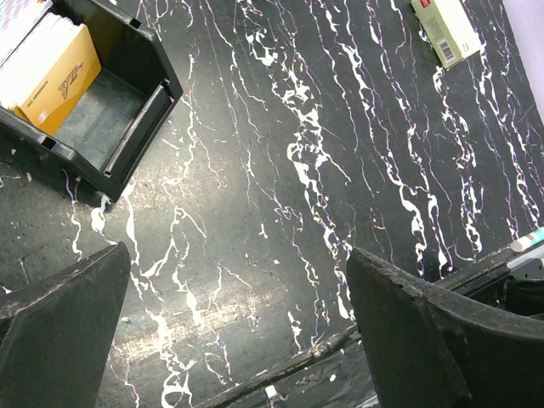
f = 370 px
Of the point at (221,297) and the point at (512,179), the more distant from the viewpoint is the point at (512,179).
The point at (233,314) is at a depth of 35.1 centimetres.
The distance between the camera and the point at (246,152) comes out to 38.6 centimetres.
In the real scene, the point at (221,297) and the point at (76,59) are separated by 24.0 centimetres, point to point.
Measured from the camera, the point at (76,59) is 28.0 centimetres away.
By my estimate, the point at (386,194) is 47.5 centimetres from the camera.
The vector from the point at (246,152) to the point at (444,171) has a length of 30.7 centimetres.
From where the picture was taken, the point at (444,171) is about 53.7 centimetres away.
